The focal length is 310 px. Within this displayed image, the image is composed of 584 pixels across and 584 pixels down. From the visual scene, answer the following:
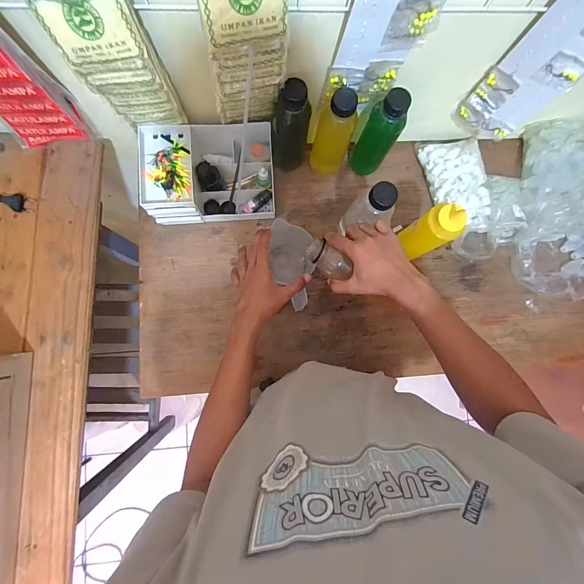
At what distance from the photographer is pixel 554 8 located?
38.7cm

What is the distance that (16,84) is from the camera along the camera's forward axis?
0.403m

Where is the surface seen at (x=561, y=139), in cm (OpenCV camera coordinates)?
(52.6, -29.8, 61.1)

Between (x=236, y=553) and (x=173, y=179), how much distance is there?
1.725 feet

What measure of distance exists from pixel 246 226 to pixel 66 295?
1.081 ft

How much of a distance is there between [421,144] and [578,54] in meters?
0.262

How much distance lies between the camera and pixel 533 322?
642 millimetres

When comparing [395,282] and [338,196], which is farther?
[338,196]

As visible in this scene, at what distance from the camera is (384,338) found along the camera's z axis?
0.624 m

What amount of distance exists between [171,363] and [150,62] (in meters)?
0.473

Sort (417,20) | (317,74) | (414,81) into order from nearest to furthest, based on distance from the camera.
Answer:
(417,20)
(317,74)
(414,81)

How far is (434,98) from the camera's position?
66.2 cm

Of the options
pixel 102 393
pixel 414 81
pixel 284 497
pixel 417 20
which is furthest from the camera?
pixel 102 393

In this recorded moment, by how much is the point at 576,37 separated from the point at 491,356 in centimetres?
41.4

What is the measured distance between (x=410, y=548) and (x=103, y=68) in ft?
1.783

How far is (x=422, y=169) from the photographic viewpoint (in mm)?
657

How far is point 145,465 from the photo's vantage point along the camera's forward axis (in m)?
0.848

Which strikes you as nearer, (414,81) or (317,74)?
(317,74)

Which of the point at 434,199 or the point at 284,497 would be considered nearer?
the point at 284,497

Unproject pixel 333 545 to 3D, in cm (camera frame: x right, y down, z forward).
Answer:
(2.4, 14.9, 18.4)

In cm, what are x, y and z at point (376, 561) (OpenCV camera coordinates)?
(4.6, 14.7, 17.1)

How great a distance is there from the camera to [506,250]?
641 millimetres

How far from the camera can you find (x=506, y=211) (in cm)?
63.5
